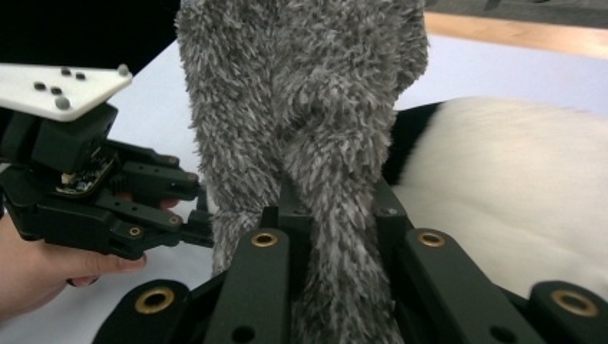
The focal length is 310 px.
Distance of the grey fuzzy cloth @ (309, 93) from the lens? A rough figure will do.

~8 cm.

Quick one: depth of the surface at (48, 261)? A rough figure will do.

~18 cm.

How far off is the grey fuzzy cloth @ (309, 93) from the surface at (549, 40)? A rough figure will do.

~36 cm.

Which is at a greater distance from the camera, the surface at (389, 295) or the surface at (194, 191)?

The surface at (194, 191).

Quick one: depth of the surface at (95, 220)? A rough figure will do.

~17 cm.

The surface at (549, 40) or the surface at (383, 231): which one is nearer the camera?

The surface at (383, 231).

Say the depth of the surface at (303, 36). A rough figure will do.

~8 cm.

